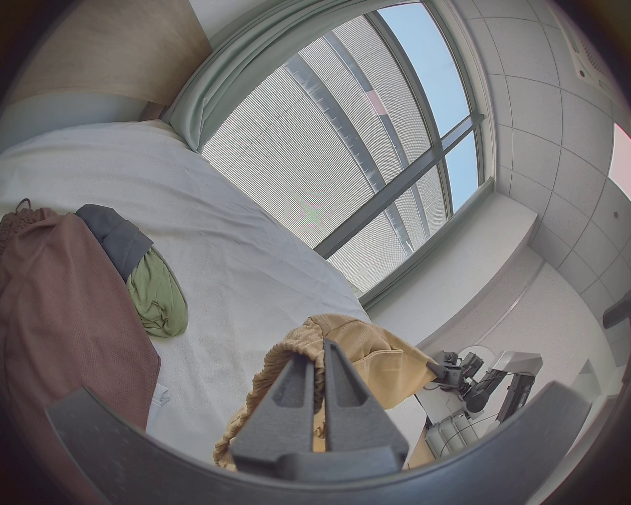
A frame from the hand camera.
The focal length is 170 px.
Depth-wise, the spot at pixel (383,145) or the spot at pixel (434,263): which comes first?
spot at pixel (383,145)

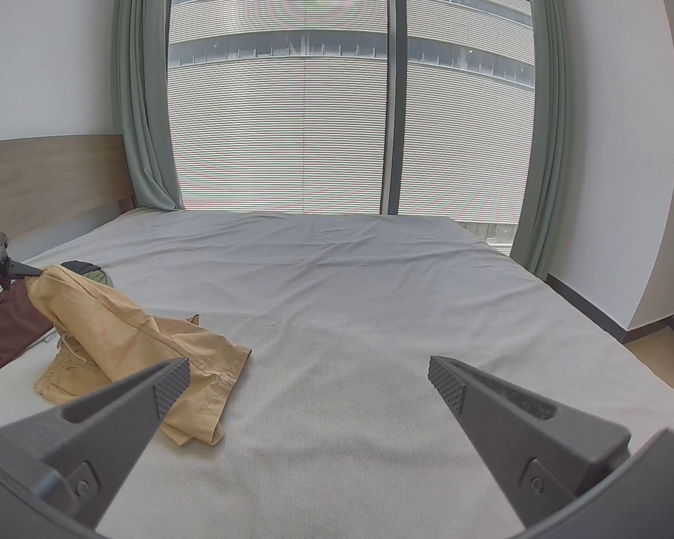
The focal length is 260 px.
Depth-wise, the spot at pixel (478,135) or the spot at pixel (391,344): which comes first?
spot at pixel (391,344)

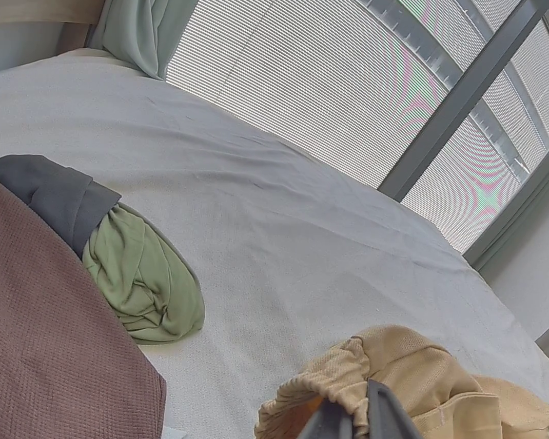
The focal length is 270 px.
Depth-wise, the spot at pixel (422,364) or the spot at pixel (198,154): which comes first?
spot at pixel (422,364)

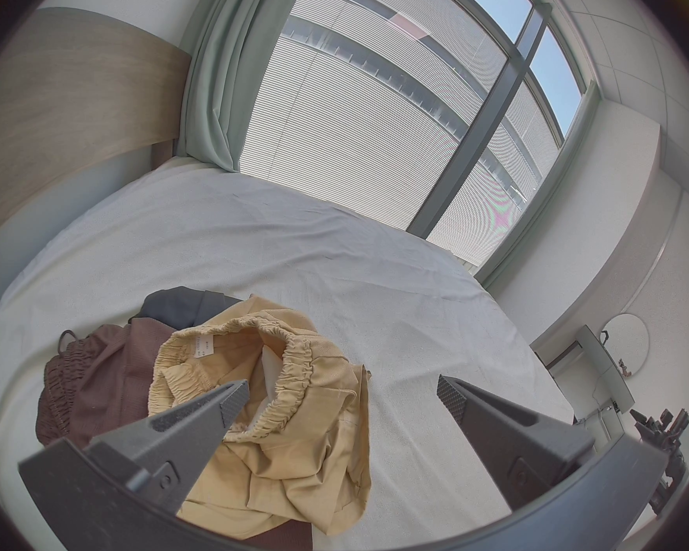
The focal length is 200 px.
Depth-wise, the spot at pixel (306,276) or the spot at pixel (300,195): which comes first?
spot at pixel (306,276)

